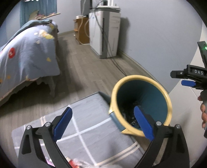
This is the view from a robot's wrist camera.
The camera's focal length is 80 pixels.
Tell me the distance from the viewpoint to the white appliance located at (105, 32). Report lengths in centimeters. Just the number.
68.1
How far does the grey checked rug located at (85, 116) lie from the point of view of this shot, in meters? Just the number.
0.243
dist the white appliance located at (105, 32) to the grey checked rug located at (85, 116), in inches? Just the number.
30.7
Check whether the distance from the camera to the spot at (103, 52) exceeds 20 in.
yes
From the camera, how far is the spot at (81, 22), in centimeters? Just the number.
94.9
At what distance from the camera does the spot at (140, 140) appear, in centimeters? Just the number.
35.7
